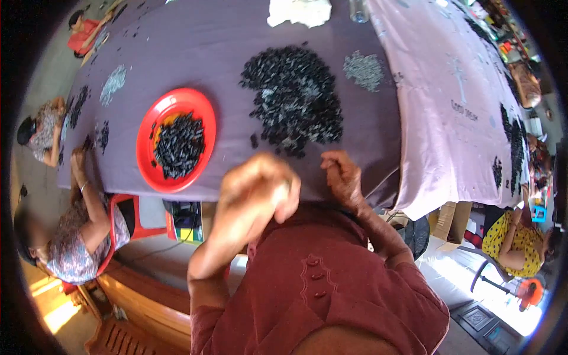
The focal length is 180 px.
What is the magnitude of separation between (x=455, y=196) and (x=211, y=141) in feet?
2.385

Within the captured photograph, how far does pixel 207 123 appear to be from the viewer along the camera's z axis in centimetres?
37.6

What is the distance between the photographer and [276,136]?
38.6cm

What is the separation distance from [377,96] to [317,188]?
0.292m

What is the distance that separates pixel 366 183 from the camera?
0.403 meters

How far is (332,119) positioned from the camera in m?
0.374

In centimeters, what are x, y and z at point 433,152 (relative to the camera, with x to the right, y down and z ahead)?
(39.1, -8.8, 38.0)

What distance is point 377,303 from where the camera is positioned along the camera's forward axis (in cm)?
16.7

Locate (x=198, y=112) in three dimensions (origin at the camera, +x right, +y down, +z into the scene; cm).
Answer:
(-22.4, -17.4, 37.9)

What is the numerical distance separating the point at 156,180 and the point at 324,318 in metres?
0.467

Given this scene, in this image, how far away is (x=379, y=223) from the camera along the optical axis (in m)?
0.351

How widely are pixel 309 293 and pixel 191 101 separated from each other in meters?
0.474

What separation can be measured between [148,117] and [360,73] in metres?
0.580

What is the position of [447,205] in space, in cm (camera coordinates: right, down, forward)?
(87.5, 11.8, 72.7)

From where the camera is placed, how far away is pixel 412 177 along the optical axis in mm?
398

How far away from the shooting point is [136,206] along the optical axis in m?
0.666

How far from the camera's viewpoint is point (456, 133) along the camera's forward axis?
0.398 meters
